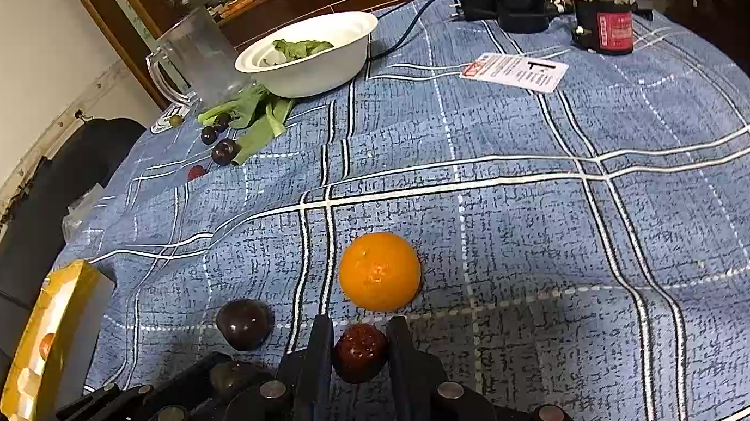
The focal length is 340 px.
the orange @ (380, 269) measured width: 34 millimetres.
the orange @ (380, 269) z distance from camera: 133 millimetres.
